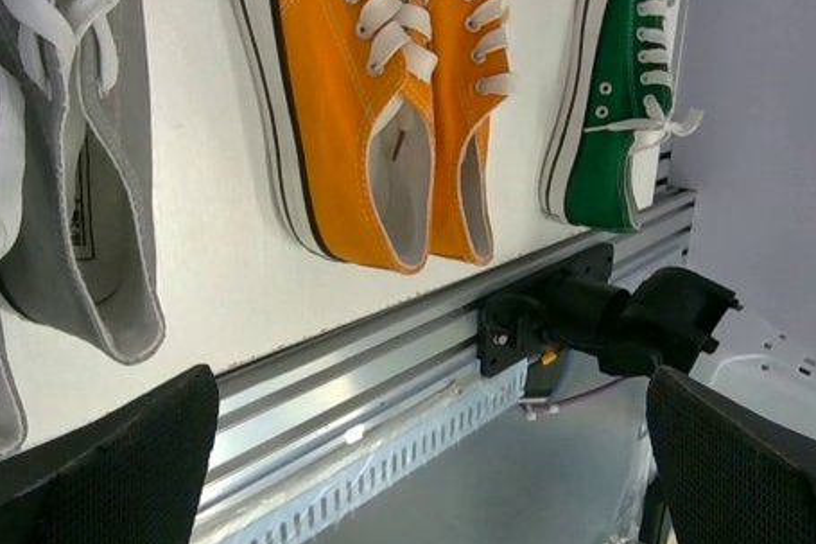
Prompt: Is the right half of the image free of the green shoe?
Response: no

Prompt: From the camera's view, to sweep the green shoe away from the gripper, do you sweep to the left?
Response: no

